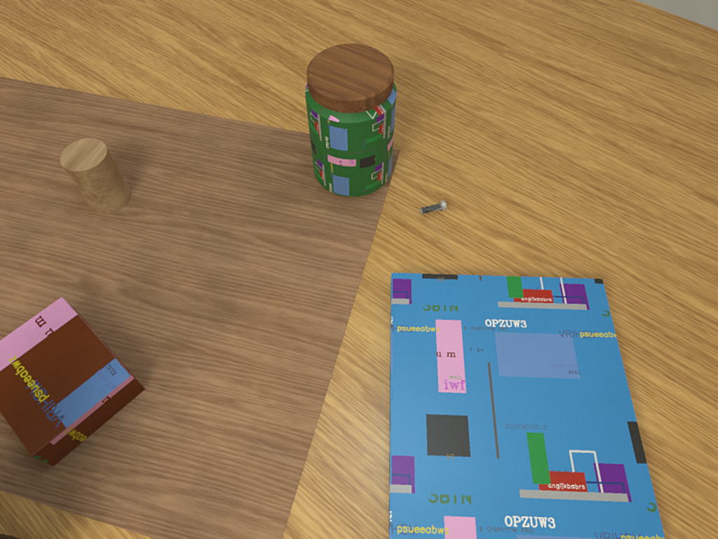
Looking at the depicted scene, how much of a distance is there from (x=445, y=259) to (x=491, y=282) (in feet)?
0.15

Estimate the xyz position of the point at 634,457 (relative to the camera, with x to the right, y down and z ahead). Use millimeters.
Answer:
(175, 119, 335)

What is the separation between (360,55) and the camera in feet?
1.31

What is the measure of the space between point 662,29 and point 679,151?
0.634 feet

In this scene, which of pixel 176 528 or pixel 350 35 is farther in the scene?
pixel 350 35

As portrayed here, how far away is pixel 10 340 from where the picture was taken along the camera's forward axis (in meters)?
0.37

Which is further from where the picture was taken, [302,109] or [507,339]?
[302,109]

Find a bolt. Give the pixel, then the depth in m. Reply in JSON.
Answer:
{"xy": [434, 208], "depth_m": 0.455}

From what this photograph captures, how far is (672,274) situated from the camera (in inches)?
16.74

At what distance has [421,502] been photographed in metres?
0.32

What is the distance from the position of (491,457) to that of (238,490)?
16.4 cm

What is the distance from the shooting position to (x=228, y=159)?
0.49 metres

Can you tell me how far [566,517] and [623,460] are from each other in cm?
5.5

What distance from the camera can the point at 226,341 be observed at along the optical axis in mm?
396

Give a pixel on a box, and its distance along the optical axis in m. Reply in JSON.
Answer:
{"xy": [60, 382], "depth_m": 0.349}

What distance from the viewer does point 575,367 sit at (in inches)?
14.47

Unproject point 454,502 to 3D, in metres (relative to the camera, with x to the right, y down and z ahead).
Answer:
(0.058, 0.142, 0.322)

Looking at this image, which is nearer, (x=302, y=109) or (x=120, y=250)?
(x=120, y=250)

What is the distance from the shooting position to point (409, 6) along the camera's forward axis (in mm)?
625
